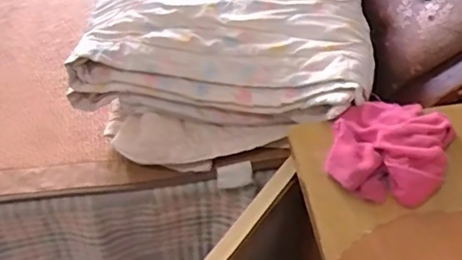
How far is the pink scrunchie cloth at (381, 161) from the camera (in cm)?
63.9
